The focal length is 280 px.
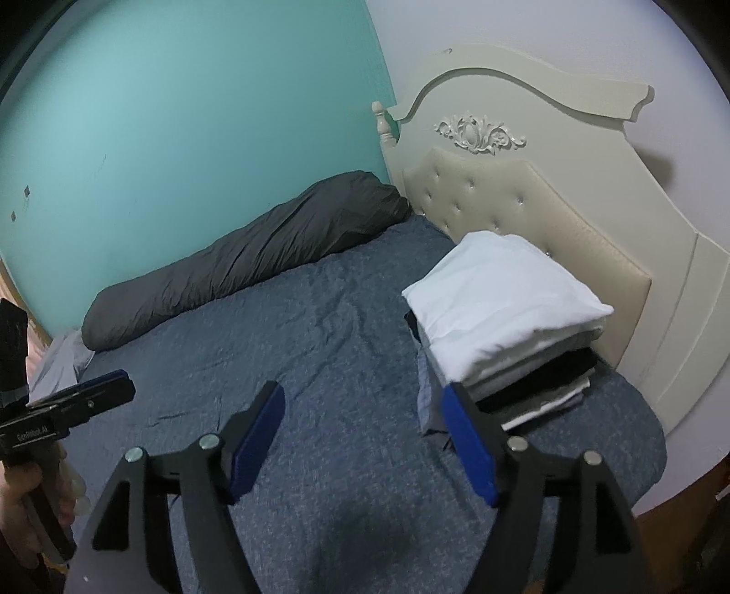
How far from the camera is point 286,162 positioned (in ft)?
3.629

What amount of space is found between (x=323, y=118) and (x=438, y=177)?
0.641 metres

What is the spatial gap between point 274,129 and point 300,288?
29.73 inches

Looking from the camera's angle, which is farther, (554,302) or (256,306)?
(256,306)

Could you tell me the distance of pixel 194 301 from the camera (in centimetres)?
105.0

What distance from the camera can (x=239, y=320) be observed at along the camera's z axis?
91.6 centimetres

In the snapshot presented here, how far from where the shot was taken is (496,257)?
37.0cm

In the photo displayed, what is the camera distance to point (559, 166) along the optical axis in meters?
0.368

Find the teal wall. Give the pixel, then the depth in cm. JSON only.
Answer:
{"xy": [183, 114], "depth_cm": 83.0}

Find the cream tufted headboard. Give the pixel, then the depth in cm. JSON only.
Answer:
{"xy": [570, 238], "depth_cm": 40.7}

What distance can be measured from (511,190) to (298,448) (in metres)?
0.705

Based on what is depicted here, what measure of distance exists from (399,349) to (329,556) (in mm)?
459

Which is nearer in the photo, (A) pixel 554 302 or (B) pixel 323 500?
(A) pixel 554 302

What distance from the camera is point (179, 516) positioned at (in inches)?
14.75

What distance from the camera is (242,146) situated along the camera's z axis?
1.013 metres

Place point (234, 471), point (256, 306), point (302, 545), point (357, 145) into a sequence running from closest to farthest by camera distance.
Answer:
point (234, 471)
point (302, 545)
point (256, 306)
point (357, 145)

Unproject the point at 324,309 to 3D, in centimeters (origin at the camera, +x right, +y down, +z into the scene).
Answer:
(-12.5, -2.5, 84.3)

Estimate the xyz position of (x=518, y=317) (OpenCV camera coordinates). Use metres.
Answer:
(0.162, 0.000, 0.268)

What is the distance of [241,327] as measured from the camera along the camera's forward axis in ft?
2.897
